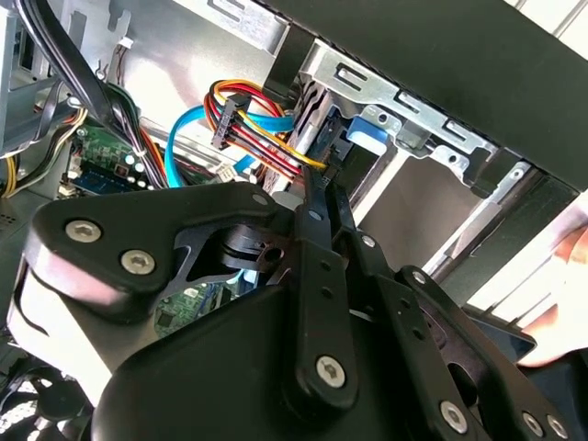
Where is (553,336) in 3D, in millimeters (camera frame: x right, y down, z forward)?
(314, 143, 433)

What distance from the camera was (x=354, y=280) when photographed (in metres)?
0.109

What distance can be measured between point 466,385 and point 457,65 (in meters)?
0.100

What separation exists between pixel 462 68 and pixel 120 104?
0.648 feet

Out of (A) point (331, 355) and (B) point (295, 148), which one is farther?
(B) point (295, 148)

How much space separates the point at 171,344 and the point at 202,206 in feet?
0.134

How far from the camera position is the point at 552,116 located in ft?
0.422

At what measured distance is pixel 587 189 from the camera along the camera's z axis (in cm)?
14.3

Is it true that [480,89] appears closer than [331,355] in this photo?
No

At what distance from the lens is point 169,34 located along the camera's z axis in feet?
0.898

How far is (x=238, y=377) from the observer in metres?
0.064

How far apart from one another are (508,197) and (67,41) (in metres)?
0.206

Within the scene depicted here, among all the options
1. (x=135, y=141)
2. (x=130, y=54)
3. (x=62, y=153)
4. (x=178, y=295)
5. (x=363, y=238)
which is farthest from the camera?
(x=178, y=295)

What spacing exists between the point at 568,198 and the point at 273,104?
0.150 metres

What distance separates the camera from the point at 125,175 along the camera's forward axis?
31.0 centimetres

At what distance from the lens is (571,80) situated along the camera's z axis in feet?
0.402

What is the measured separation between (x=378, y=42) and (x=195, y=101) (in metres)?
0.216

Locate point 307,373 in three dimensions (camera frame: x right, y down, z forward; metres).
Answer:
(0.002, 0.027, 0.062)

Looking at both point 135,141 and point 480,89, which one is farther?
point 135,141

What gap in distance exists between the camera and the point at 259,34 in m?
0.121

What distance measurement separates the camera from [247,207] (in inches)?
4.19

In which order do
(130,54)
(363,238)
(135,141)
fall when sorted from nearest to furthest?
(363,238) < (135,141) < (130,54)

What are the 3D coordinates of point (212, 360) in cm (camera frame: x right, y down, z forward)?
(-1.4, 2.5, 6.4)
